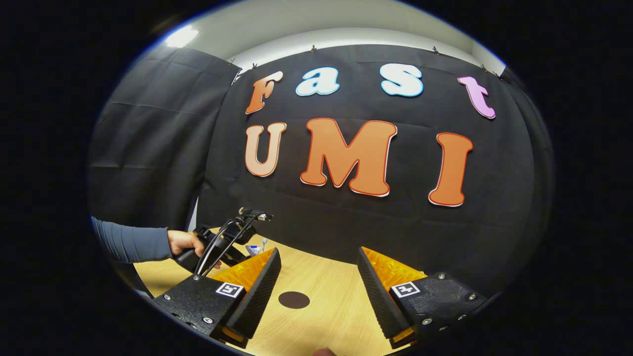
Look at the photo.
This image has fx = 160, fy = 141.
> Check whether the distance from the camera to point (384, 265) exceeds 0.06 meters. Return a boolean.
true
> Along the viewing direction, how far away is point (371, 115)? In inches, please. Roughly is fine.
about 20 inches
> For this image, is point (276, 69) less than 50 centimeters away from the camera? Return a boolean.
false
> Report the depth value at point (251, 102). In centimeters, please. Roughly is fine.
about 82 centimeters
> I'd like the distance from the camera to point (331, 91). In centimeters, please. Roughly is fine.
about 58 centimeters
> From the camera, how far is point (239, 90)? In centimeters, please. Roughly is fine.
about 84 centimeters
